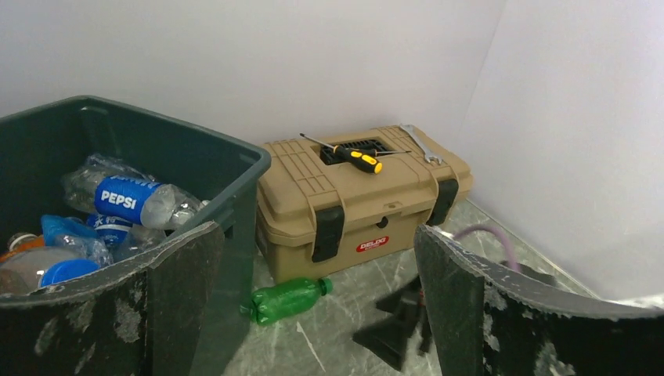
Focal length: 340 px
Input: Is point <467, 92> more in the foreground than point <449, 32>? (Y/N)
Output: N.
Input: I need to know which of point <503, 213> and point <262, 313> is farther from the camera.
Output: point <503, 213>
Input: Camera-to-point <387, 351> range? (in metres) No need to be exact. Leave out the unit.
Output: 0.42
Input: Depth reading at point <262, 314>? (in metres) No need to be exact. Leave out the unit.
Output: 0.55
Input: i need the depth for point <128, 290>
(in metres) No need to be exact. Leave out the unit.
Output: 0.08
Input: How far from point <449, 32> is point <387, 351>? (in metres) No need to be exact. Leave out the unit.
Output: 0.70
